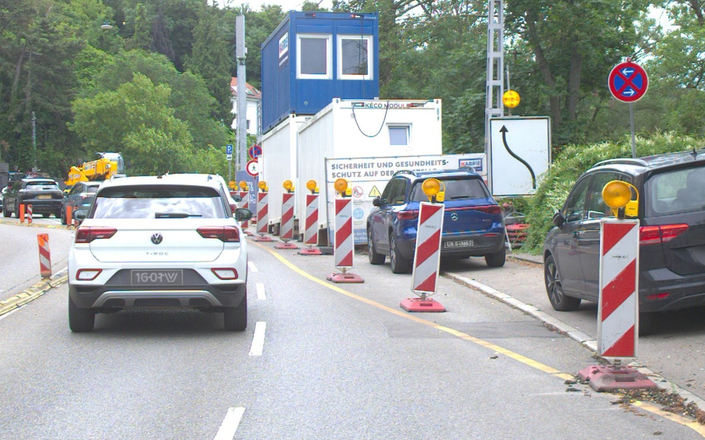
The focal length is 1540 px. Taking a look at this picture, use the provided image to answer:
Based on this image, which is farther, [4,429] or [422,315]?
[422,315]

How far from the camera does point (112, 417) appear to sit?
1010cm

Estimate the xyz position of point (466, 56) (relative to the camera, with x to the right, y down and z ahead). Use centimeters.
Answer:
(286, -410, 3879)

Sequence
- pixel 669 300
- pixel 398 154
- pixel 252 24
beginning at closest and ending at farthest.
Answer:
pixel 669 300, pixel 398 154, pixel 252 24

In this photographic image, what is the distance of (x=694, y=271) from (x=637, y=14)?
29.2m

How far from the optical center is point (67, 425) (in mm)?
9714

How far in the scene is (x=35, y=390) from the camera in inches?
445

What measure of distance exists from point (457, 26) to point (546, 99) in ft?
15.5

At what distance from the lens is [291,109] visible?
43931 mm

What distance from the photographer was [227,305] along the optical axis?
14.6 metres

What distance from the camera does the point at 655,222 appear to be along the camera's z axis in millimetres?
11585

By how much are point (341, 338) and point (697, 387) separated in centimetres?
437

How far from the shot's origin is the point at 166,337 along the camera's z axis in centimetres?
1517

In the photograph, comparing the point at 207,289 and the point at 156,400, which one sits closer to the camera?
the point at 156,400

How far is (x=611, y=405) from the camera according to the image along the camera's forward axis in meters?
10.7

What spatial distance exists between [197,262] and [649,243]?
183 inches

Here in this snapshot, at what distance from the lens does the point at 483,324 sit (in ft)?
53.8

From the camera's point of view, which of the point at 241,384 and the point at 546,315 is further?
the point at 546,315

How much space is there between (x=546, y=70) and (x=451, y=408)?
3108 cm

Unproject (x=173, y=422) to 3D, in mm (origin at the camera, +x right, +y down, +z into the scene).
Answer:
(-1144, 1283, 9856)

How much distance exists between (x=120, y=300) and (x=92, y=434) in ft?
16.4

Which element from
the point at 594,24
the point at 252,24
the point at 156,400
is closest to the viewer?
the point at 156,400

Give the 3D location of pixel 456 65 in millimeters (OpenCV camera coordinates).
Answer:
(2834, -4164, 41887)
